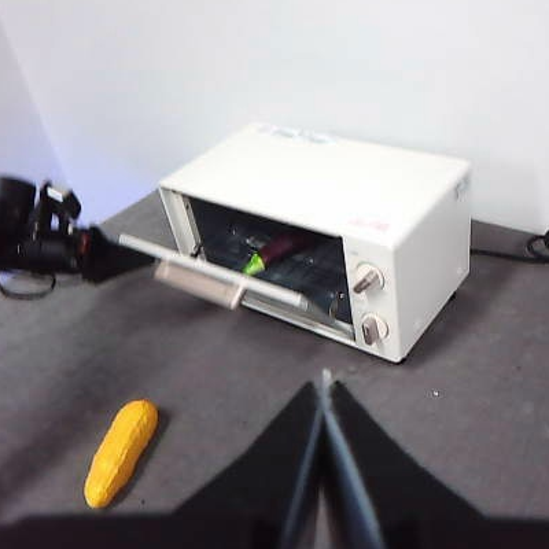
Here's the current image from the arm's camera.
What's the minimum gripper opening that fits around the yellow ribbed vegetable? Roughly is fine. Best guess: 4 cm.
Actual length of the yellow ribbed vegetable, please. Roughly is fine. Estimated 13 cm.
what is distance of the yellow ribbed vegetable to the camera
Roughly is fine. 70 cm, roughly.
